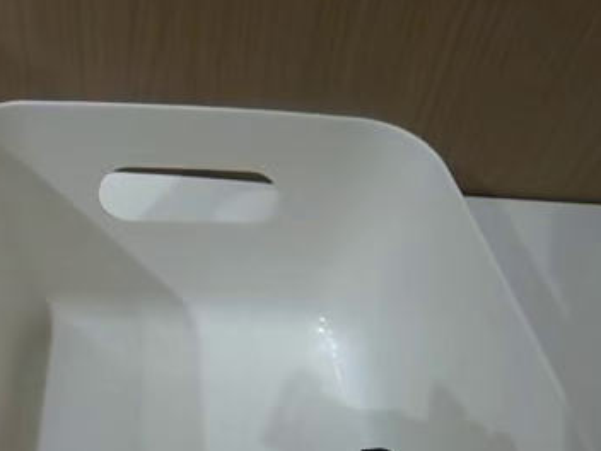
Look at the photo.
How much distance lies between the white box near 176,115 and the point at 246,296, point to point? Round it.
=> Approx. 0.11 m
Compute the depth of the white box near 176,115 in camera coordinates. Round it.
=> Approx. 0.27 m
The point at 243,386 or the point at 598,69: which one is nearer the camera?
=> The point at 243,386
please estimate depth for the point at 246,296
Round it.
=> Approx. 0.34 m
What's the depth to the point at 562,216? Round it.
=> Approx. 0.47 m
Okay, the point at 516,433 versus the point at 274,219: which one's closer to the camera?
=> The point at 516,433
At what distance from the camera does the point at 432,214 appear? Round it.
=> Approx. 0.28 m
